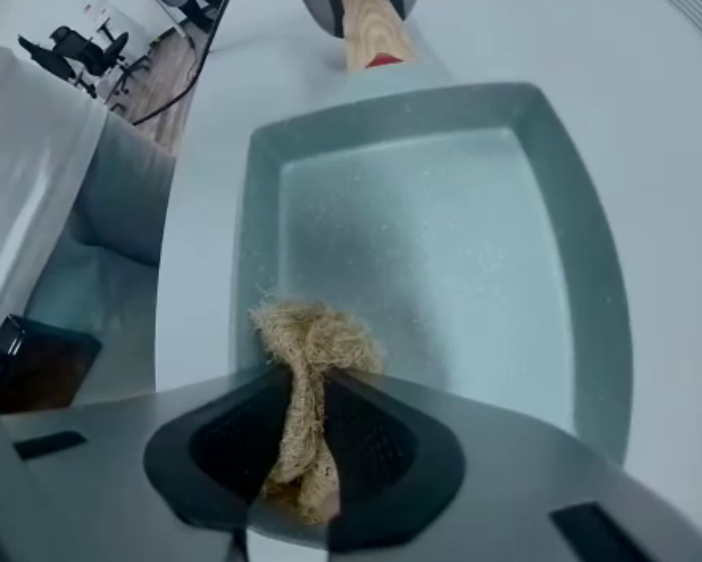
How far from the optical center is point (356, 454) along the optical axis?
80 mm

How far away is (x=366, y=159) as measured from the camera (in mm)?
117

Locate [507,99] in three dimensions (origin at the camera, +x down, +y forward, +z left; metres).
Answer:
(-0.086, 0.091, -0.081)

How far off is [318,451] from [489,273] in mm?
109

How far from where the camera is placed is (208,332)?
0.120 meters

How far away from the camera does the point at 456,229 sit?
0.351 ft

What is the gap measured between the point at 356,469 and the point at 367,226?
4.03 inches

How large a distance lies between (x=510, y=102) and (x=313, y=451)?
18.7 centimetres

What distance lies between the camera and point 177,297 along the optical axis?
0.127m

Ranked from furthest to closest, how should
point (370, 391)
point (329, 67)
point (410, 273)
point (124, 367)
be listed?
point (124, 367), point (329, 67), point (410, 273), point (370, 391)

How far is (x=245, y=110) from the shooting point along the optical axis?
5.59 inches

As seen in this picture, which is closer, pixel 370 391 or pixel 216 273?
pixel 370 391

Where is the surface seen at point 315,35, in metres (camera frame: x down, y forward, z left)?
(-0.207, 0.143, 0.023)

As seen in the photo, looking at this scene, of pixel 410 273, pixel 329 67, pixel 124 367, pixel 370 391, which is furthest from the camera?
pixel 124 367

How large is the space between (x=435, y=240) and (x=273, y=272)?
7.8 cm

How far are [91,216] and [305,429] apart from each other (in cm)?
30.7

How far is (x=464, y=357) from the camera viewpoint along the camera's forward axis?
9.9cm

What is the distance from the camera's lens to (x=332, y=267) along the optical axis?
0.373 ft

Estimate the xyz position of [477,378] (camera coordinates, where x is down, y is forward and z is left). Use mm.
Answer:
(42, 97, -54)

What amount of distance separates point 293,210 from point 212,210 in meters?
0.060

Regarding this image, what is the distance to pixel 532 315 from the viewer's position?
0.096 metres

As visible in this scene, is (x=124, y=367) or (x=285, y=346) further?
(x=124, y=367)

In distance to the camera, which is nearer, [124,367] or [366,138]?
[366,138]
